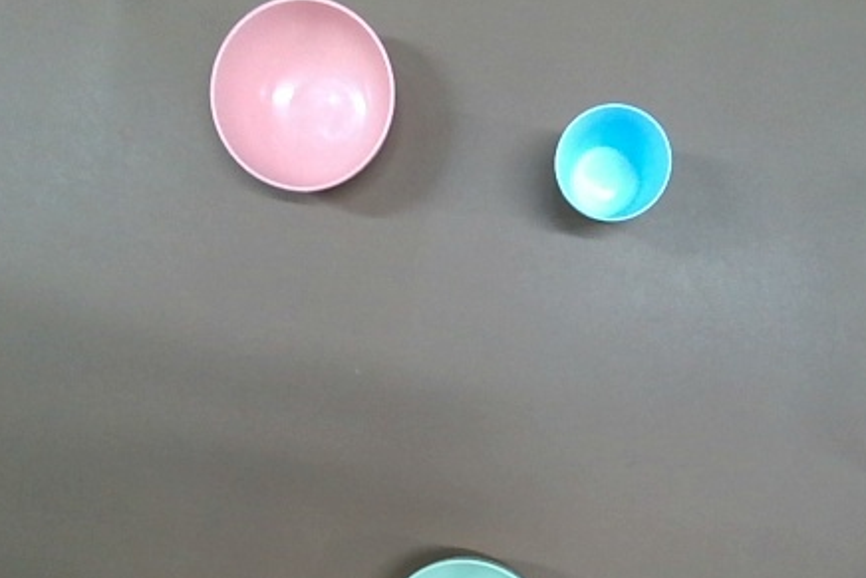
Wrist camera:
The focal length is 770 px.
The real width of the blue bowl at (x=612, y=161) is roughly 8.0 centimetres.
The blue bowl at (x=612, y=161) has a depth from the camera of 57.0 centimetres.
